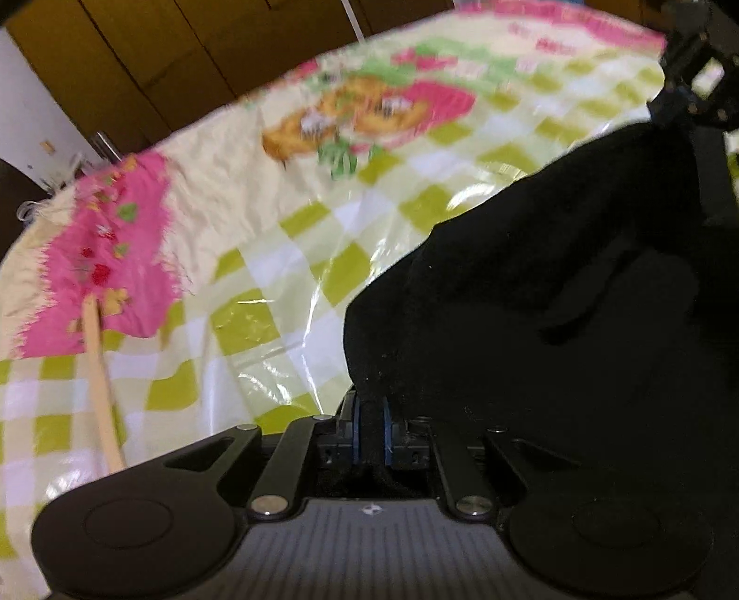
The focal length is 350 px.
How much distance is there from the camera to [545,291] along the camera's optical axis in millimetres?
194

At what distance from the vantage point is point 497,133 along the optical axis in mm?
378

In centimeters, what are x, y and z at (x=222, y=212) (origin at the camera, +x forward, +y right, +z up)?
(48.6, -22.1, 13.4)

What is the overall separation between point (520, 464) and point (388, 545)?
38 mm

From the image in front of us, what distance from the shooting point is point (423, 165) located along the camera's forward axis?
0.38 m

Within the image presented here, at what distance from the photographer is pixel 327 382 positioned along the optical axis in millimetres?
273

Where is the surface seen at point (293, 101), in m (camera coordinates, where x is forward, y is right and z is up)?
(0.682, -0.169, 0.447)

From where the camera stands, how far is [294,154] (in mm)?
525

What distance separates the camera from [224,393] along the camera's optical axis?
0.836 feet

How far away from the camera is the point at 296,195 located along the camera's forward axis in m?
0.45

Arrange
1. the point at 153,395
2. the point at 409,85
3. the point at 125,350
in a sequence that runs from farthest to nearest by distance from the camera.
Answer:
the point at 409,85
the point at 125,350
the point at 153,395

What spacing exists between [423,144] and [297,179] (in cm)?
18.6

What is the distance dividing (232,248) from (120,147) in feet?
6.77

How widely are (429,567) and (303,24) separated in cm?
231.7

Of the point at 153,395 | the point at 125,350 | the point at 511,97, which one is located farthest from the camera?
the point at 511,97

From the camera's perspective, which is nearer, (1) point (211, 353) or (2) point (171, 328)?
(1) point (211, 353)

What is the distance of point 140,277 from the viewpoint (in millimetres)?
440

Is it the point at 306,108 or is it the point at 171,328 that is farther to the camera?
the point at 306,108

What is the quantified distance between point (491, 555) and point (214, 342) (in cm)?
28.6

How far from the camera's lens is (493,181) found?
0.33 meters

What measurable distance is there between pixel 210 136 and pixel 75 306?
0.55 meters

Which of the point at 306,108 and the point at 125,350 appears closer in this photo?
the point at 125,350

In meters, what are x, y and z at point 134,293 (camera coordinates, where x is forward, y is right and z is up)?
(0.422, -0.338, 0.013)
